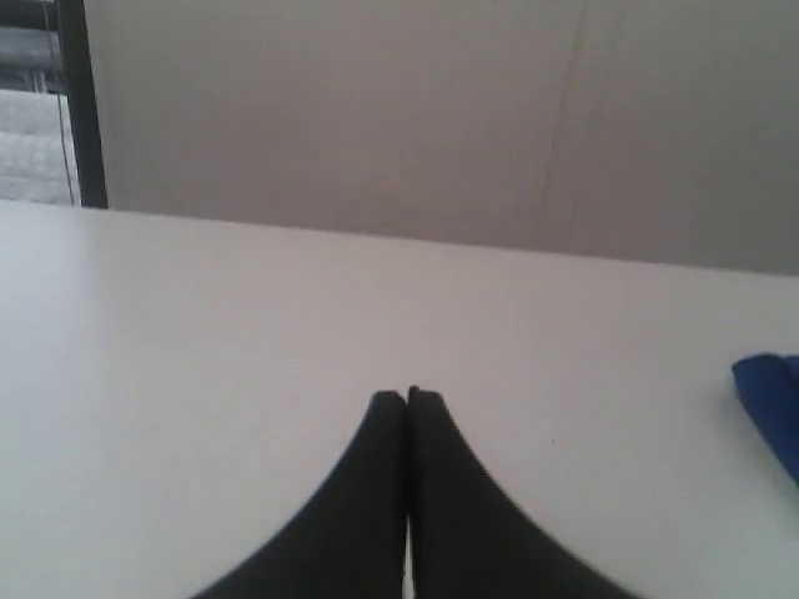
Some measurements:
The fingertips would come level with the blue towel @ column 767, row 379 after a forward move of 29.7 cm.
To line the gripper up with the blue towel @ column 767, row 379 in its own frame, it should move 26.9 cm to the right and 16.1 cm down.
